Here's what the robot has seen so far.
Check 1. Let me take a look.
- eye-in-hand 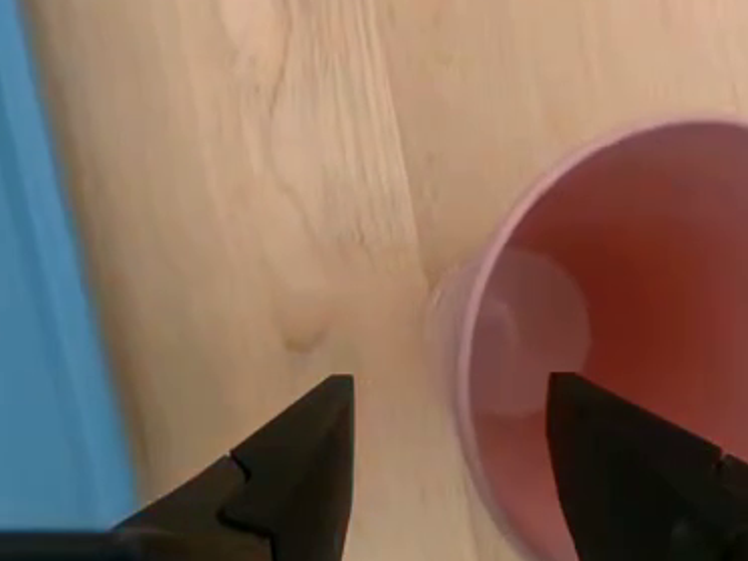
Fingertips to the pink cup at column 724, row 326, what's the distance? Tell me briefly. 0.077 m in a straight line.
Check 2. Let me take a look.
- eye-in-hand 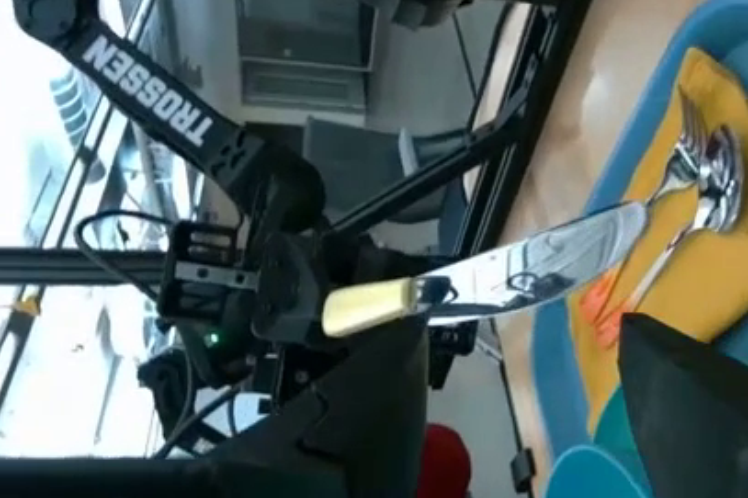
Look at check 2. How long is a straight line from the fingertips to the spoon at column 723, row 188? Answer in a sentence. Distance is 0.207 m.
